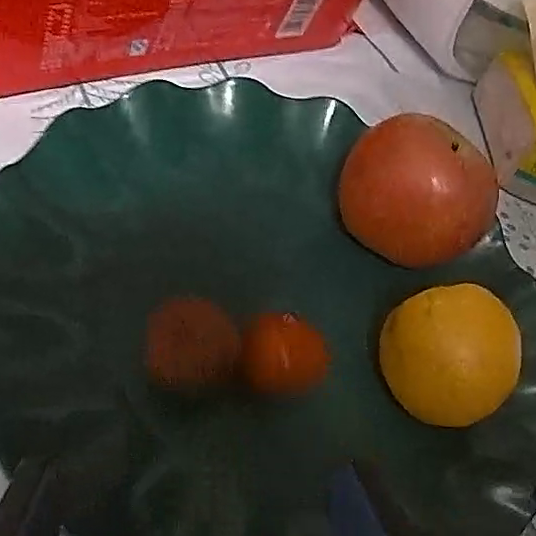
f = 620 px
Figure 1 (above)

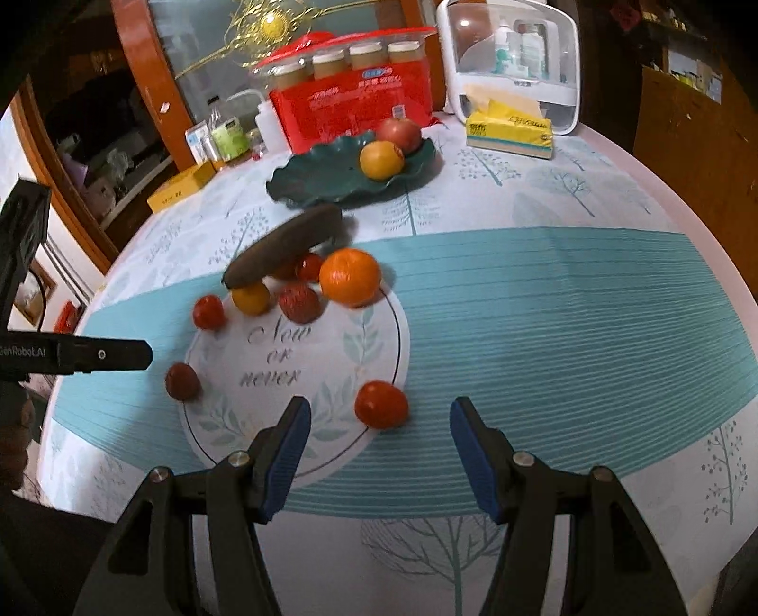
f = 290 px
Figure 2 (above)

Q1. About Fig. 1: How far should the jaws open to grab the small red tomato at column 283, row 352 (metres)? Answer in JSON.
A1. {"value_m": 0.029}

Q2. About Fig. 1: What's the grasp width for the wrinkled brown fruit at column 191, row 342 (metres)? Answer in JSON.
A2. {"value_m": 0.031}

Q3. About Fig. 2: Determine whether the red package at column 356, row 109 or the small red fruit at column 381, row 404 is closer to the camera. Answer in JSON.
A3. {"value": "small red fruit"}

